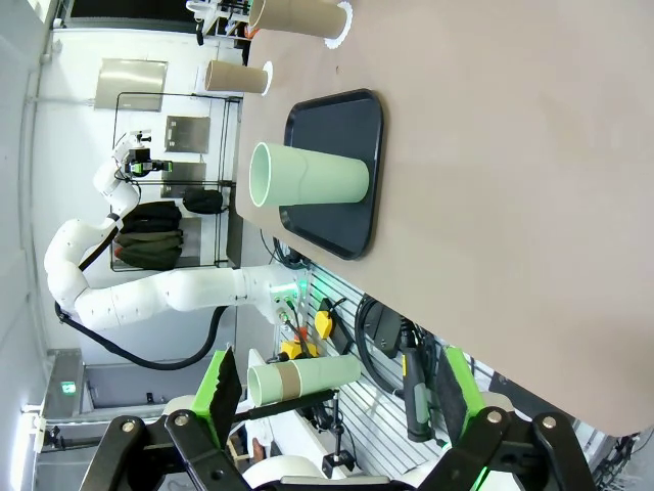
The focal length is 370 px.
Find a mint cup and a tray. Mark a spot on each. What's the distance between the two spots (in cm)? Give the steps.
Mint cup: pixel (289, 176), depth ≈ 46.0 cm
Tray: pixel (341, 125), depth ≈ 59.2 cm
Difference across the image ≈ 13.8 cm
Depth difference = 59.2 − 46.0 = 13.2 cm
Total distance = √(difference across the image² + depth difference²) = √(13.8² + 13.2²) = 19.1 cm
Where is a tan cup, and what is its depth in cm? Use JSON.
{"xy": [228, 77], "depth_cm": 84.1}
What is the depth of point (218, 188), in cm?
433.9
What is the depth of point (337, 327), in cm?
89.3
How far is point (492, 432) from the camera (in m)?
0.08
